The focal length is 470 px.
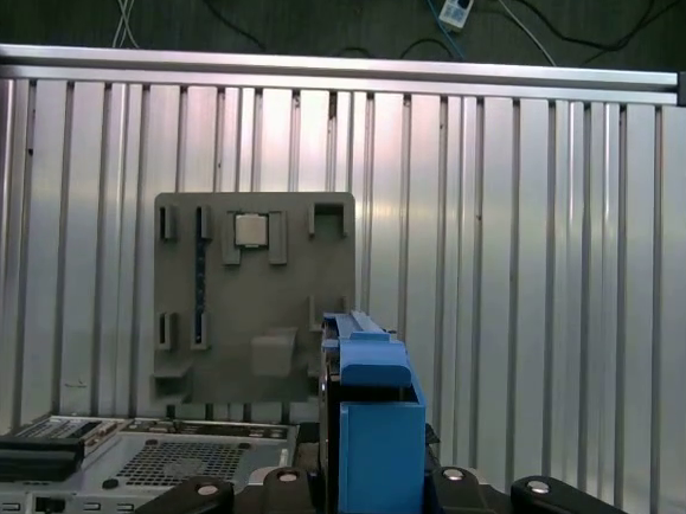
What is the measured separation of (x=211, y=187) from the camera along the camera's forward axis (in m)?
0.495

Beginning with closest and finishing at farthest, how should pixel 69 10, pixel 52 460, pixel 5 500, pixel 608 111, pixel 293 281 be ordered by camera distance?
1. pixel 5 500
2. pixel 52 460
3. pixel 293 281
4. pixel 608 111
5. pixel 69 10

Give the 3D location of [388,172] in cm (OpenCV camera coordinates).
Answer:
(4.8, -9.1, 50.7)

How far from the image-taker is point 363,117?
508mm

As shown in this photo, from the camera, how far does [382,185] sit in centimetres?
50.6

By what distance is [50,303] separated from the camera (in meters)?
0.481

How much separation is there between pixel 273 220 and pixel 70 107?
25.4cm

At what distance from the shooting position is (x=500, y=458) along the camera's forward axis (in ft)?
1.634

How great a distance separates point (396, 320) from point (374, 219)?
4.30 inches

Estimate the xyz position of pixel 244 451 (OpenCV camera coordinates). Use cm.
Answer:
(-8.4, 16.7, 39.7)

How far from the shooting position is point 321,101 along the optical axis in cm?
50.7

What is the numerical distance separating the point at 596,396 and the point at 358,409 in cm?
48.9

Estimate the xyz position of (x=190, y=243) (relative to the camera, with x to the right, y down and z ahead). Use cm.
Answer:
(-15.8, -1.4, 48.1)

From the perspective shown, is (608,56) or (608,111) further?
(608,56)

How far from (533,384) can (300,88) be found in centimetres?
40.4

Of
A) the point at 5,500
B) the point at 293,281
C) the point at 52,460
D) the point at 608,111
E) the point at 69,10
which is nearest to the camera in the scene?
the point at 5,500

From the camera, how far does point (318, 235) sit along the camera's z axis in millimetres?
489

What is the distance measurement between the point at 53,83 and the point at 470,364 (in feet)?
1.760

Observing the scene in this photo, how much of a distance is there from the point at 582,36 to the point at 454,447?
4.571 feet

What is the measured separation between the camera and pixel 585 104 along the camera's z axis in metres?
0.525

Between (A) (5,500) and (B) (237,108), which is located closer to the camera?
(A) (5,500)

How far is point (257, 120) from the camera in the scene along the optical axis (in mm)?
504

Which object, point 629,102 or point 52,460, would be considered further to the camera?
point 629,102
